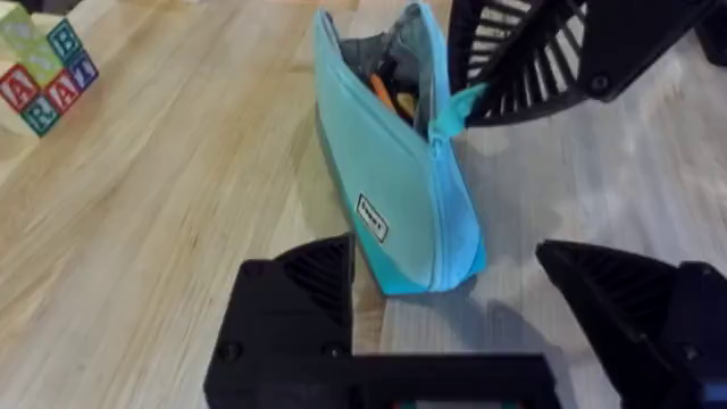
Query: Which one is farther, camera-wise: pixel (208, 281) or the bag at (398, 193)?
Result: pixel (208, 281)
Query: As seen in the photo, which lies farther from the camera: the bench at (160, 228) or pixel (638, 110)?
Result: pixel (638, 110)
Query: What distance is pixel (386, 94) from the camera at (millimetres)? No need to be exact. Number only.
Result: 352
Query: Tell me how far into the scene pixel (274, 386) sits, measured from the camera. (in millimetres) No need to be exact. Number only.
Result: 97
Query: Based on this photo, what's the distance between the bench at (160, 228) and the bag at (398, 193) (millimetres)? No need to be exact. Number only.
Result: 187
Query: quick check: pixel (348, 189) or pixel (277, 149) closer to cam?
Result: pixel (348, 189)
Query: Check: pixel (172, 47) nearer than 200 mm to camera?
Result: no
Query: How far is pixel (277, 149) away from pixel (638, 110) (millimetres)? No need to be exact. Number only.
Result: 340
